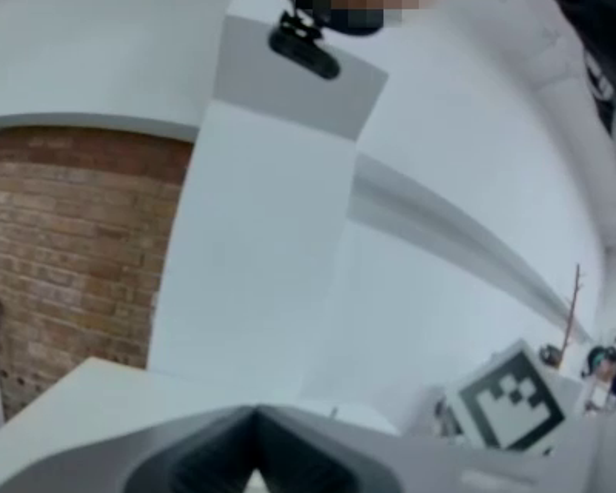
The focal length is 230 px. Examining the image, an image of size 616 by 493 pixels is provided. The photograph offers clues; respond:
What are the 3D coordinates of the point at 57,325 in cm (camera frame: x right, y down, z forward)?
(-81.0, 23.0, 45.2)

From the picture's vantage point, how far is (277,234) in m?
0.551

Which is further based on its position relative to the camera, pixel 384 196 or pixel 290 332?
pixel 384 196

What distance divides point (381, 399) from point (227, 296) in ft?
2.651

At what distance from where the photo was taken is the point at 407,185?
0.803 meters

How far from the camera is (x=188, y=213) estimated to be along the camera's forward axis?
482mm

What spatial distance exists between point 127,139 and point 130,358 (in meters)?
0.728

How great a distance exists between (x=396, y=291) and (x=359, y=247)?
0.237 metres

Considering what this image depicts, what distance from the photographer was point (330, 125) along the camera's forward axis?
24.12 inches

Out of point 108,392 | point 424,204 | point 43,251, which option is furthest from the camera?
point 424,204

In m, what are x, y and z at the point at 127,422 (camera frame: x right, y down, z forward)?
(-0.293, 0.292, 0.239)

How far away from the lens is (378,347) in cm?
85.0

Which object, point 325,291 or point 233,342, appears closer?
point 233,342

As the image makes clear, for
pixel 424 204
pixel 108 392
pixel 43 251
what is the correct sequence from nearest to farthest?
1. pixel 108 392
2. pixel 43 251
3. pixel 424 204

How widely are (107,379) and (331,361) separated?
27.62 inches

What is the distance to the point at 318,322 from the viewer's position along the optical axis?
1.873 ft

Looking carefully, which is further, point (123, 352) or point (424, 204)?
point (424, 204)

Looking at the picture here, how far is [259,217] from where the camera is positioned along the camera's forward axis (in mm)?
538

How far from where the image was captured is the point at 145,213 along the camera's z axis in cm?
60.5

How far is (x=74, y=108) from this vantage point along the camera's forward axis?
1.404ft

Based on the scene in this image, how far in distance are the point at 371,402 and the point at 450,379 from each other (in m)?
0.495

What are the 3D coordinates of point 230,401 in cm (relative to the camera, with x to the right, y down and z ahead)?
(-16.6, 35.4, 43.4)

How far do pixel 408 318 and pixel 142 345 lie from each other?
0.993 metres
